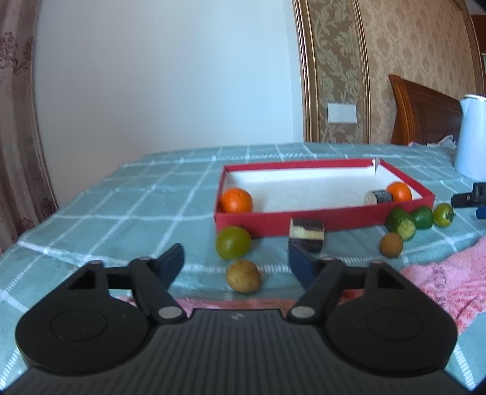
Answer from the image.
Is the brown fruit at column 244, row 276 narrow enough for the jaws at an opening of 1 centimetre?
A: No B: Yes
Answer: A
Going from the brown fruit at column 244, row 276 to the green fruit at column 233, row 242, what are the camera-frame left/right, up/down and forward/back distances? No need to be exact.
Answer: left by 1 centimetre, up by 2 centimetres and forward by 4 centimetres
